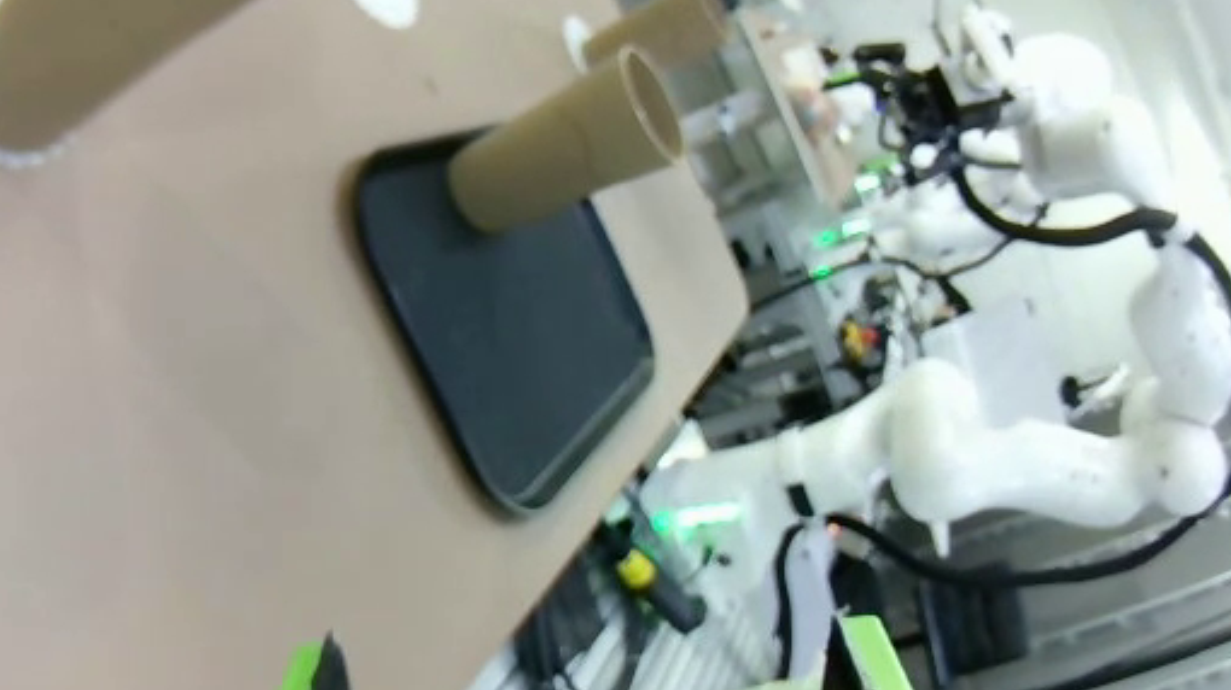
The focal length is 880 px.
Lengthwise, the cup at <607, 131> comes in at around 17.1 cm.
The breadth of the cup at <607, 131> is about 6.9 cm.
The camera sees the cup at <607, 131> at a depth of 55.3 cm.
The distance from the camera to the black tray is 66.0 cm.
